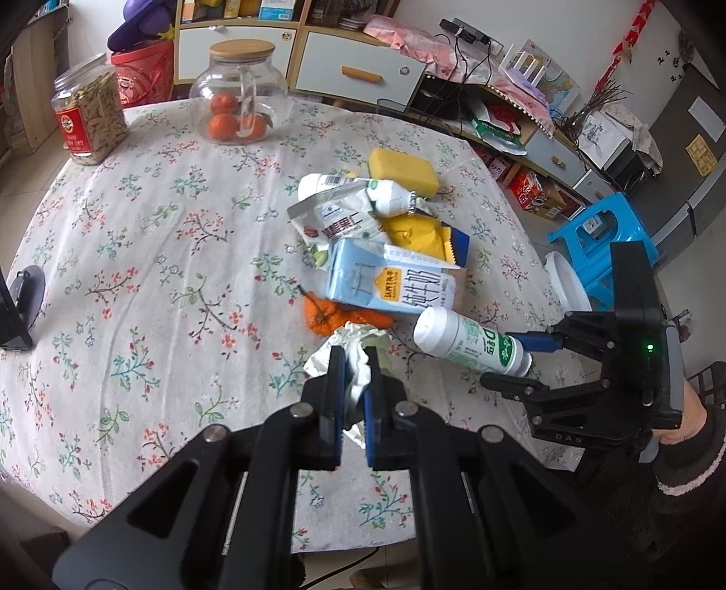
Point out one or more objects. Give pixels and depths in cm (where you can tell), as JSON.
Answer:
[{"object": "floral tablecloth", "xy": [150, 254], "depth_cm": 20.5}, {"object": "crumpled pale tissue", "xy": [359, 347], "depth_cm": 12.2}, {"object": "blue stool", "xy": [604, 245]}, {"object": "snack bag", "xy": [336, 223], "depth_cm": 24.9}]

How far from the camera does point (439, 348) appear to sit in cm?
19.3

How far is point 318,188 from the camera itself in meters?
0.259

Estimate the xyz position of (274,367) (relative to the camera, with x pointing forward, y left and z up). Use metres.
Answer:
(0.195, 0.058, -0.061)

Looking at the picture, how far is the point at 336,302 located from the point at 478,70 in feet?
3.178

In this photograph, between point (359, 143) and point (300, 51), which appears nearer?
point (359, 143)

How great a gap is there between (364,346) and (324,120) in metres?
0.392

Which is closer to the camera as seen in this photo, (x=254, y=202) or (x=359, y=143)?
(x=254, y=202)

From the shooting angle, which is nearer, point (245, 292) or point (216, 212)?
point (245, 292)

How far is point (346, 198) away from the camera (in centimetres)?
24.8

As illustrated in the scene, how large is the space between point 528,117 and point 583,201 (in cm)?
77.0

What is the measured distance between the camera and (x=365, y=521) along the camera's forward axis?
15.0 cm

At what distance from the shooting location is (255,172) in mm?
288

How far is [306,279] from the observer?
243mm

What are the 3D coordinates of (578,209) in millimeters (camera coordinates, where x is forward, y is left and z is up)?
(1241, -1382, 460)

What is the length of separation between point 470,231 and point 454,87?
70.2cm

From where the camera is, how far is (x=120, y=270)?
188 mm

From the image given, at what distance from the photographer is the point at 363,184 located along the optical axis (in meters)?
0.248
